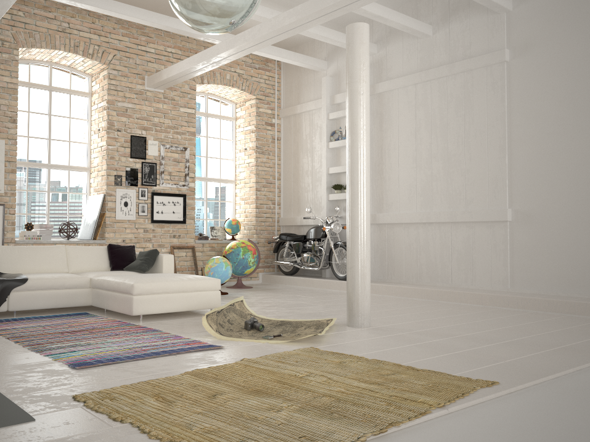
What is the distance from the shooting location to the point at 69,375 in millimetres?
3396

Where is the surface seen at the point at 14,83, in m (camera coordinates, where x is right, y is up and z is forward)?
(-4.15, 2.05, 7.70)

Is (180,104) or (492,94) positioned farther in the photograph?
(180,104)

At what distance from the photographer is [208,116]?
1096cm

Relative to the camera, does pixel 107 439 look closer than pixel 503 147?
Yes

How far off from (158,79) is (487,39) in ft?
16.6

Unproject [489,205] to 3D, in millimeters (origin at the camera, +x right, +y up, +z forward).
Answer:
(2751, 226, 8262)

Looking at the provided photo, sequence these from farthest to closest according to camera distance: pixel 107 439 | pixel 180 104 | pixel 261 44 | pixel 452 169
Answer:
pixel 180 104, pixel 452 169, pixel 261 44, pixel 107 439

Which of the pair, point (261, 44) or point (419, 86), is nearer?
point (261, 44)

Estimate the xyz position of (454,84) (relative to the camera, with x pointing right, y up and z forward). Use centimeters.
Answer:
(240, 208, 870)

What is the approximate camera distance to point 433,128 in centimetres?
893

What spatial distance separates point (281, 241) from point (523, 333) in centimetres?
574

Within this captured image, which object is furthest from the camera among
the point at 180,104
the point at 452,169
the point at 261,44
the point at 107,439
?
the point at 180,104

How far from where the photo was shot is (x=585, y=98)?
7433 millimetres

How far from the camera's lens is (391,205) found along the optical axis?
31.1ft

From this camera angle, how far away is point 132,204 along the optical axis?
900 cm

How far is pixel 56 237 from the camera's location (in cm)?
876

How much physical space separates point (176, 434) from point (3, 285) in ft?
13.5

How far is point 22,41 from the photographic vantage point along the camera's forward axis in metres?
7.78

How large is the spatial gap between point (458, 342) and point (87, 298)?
4071mm

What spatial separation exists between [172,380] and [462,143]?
6.51 m

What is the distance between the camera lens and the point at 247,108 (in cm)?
1115

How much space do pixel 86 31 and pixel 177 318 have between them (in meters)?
5.27
